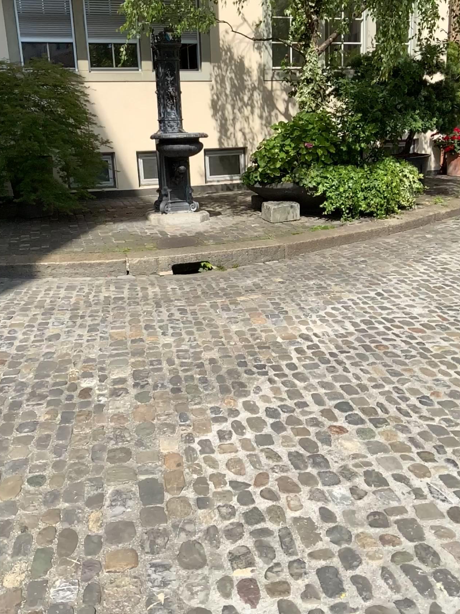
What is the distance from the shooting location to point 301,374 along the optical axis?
121 inches

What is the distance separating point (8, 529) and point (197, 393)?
115cm

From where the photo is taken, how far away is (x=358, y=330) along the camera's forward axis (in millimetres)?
3689

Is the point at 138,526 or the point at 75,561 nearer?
the point at 75,561

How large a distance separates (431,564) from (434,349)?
1755mm

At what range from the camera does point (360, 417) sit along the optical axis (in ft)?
8.56

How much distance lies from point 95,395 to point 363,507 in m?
1.44

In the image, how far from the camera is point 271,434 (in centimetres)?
250

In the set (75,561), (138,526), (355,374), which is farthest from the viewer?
(355,374)

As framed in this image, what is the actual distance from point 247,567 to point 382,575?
41 cm

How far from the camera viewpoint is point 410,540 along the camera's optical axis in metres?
1.87

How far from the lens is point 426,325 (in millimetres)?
3763

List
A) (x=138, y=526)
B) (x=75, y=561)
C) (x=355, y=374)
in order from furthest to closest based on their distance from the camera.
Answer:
(x=355, y=374)
(x=138, y=526)
(x=75, y=561)

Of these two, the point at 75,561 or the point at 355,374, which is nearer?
the point at 75,561

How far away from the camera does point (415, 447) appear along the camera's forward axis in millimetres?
2367

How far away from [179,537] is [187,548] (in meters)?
0.06

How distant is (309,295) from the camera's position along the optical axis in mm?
4541

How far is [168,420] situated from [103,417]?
304 millimetres

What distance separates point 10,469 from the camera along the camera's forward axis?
2.28 meters

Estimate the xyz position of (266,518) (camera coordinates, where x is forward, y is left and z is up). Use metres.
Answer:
(1.98, -0.12, -0.72)

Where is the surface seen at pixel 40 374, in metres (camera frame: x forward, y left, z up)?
(3.15, 1.03, -0.36)

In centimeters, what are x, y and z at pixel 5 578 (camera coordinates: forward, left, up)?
(175, 67, -81)
